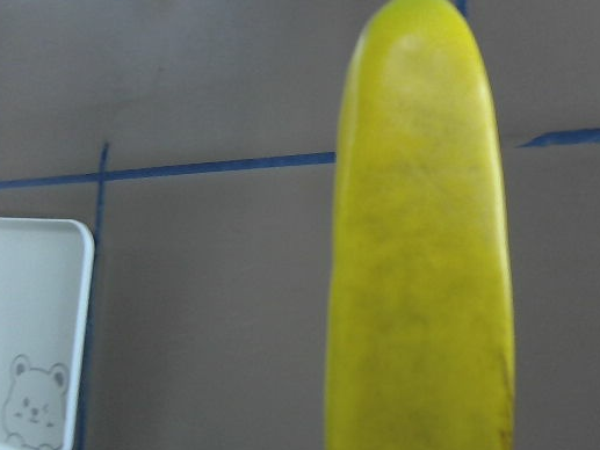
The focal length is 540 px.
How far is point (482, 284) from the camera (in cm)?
12.4
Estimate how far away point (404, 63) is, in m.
0.135
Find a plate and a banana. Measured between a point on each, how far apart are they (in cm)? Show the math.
Plate: pixel (36, 258), depth ≈ 72.2 cm
Banana: pixel (420, 349), depth ≈ 11.8 cm
Gap in the image plane ≈ 44.6 cm
Depth gap = 72.2 - 11.8 = 60.4 cm
Distance = √(gap in the image plane² + depth gap²) = √(44.6² + 60.4²) = 75.1 cm
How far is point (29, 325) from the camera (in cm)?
70.4
